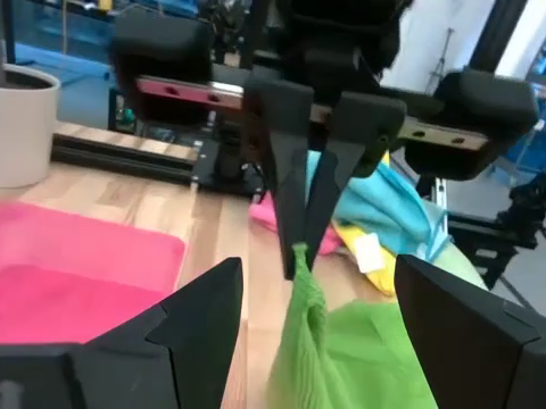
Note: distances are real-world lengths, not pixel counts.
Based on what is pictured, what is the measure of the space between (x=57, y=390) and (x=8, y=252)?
416 mm

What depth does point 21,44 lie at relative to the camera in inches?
161.58

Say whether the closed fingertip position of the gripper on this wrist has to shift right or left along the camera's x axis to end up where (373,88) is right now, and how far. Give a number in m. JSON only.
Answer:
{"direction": "right", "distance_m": 0.032}

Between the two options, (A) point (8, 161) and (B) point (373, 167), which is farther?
(A) point (8, 161)

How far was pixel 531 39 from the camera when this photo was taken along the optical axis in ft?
12.534

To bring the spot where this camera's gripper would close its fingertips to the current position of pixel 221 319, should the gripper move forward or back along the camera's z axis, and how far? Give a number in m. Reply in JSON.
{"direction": "back", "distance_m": 0.027}

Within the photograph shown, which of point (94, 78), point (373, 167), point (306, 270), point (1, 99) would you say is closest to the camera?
point (306, 270)

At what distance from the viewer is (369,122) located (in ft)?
0.503

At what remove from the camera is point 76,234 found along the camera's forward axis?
1.226ft

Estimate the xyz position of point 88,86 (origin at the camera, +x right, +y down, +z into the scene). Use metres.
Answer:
(-1.906, -1.214, 3.842)

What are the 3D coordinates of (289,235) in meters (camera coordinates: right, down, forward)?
(0.007, 0.012, 0.145)

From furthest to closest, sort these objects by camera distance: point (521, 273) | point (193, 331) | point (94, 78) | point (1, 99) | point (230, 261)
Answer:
1. point (94, 78)
2. point (521, 273)
3. point (1, 99)
4. point (230, 261)
5. point (193, 331)

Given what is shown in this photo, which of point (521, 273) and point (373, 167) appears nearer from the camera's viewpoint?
point (373, 167)

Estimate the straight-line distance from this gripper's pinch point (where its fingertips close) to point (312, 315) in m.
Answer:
0.034

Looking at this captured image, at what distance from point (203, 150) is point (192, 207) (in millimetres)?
186

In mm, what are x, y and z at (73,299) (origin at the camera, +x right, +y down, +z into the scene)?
(-194, 92, 359)

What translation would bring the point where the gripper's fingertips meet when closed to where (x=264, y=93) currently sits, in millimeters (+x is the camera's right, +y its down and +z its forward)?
(-17, -66, 43)

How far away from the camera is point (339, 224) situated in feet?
1.753

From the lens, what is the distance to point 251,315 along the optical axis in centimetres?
39.6

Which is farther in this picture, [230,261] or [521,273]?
[521,273]

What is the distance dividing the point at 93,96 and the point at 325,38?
13.084ft

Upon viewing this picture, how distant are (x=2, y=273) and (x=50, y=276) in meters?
0.043

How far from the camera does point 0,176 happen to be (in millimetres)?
491

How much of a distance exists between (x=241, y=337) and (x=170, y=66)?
278 mm

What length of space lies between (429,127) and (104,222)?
12.52 inches

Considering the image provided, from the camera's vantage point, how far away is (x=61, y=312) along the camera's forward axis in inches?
13.49

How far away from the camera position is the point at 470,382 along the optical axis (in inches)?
2.73
